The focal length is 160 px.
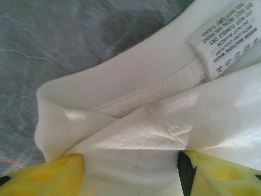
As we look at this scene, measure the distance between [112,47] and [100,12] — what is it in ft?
0.050

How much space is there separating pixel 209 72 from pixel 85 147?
73 mm

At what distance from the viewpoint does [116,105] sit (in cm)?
8.1

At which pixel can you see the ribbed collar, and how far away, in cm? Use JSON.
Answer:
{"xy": [134, 77], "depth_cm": 7.8}

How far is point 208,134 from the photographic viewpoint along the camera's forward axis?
8.7 centimetres

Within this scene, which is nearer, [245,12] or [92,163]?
[245,12]

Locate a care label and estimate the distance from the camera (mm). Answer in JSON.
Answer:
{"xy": [222, 38], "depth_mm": 72}

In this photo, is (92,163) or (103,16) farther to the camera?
(92,163)

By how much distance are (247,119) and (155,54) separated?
0.062 m

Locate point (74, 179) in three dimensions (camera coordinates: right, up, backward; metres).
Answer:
(-0.027, -0.041, -0.080)

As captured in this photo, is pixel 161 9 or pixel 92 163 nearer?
pixel 161 9

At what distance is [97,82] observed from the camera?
7.9 cm

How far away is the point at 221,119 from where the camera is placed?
0.084 meters

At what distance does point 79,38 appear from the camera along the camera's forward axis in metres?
0.074

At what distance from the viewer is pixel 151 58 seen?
0.247 ft

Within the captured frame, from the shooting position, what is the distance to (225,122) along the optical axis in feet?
0.280

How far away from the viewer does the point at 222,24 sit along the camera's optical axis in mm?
71

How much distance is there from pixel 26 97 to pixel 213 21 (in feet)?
0.324

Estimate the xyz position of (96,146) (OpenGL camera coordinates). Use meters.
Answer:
(-0.017, -0.025, -0.085)
